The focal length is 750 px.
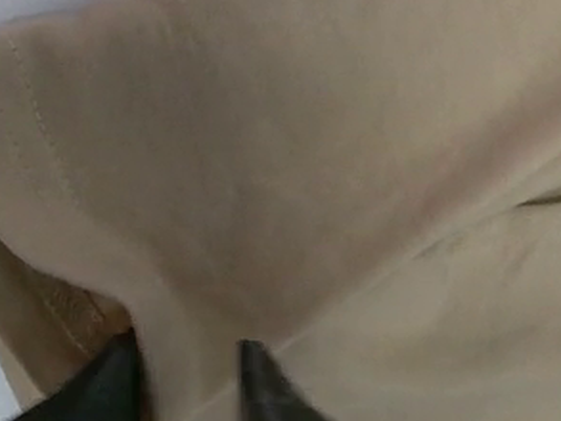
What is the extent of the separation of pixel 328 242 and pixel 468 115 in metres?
0.042

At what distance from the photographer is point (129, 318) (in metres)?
0.155

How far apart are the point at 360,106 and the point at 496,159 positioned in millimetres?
35

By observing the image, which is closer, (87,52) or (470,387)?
(87,52)

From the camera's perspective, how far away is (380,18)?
15.9 cm

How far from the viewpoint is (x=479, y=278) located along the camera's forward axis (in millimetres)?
196

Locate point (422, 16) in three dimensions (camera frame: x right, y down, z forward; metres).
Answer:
(0.029, -0.040, 0.161)

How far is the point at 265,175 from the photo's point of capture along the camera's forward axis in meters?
0.164

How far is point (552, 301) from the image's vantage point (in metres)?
0.207

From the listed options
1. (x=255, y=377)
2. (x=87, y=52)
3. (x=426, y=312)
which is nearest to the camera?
(x=255, y=377)

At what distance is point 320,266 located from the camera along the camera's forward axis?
0.565 ft

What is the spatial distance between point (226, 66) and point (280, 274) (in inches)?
1.89

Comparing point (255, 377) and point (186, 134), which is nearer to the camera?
point (255, 377)

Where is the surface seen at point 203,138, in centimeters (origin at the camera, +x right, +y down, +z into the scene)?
(-1.6, -1.5, 15.8)

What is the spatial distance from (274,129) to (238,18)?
0.95 inches

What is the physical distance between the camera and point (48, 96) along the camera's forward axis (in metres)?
0.145

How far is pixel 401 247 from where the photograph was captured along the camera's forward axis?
6.93 inches

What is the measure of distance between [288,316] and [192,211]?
0.112ft

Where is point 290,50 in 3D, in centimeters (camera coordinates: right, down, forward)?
(0.2, -3.2, 15.6)

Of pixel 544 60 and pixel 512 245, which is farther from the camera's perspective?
pixel 512 245

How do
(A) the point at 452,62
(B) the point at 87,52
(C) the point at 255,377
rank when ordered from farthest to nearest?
(A) the point at 452,62
(B) the point at 87,52
(C) the point at 255,377

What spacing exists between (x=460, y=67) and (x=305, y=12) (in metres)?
0.037

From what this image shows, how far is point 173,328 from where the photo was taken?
0.159 metres
